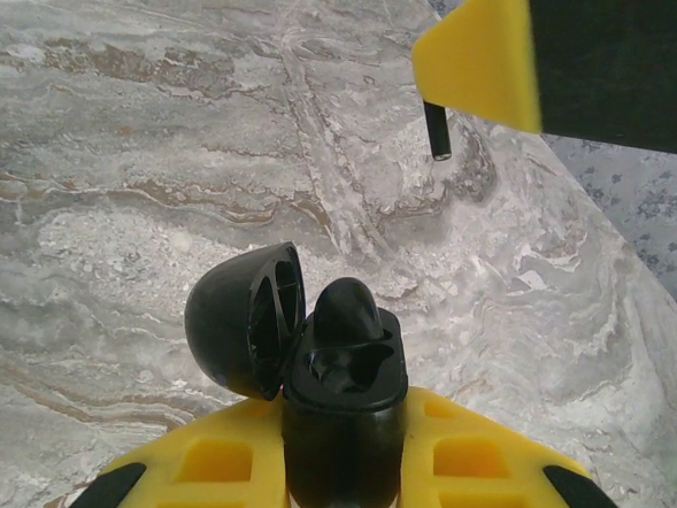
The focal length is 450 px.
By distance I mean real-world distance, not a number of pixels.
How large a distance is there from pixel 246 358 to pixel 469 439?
3.6 cm

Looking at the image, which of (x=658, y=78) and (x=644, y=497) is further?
(x=644, y=497)

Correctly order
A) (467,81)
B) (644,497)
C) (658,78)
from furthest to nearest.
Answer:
1. (644,497)
2. (467,81)
3. (658,78)

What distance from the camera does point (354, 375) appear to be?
0.078 metres

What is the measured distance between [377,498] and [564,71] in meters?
0.086

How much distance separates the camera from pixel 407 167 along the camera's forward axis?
0.382 m

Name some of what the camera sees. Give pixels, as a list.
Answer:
- black charging case (347, 387)

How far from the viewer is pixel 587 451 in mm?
336

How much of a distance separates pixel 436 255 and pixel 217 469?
296mm

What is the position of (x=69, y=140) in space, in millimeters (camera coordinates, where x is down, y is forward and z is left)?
(-59, 233, 141)

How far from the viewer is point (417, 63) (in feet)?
0.390

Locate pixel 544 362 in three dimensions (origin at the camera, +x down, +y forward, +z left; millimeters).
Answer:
(86, 357, -163)

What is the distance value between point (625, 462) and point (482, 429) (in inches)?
14.68

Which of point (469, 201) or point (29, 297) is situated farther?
point (469, 201)

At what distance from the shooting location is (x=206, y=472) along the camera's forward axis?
68 millimetres

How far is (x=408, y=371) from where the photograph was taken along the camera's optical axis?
0.282m

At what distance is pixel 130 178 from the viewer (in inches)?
9.54

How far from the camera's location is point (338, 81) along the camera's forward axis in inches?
15.28
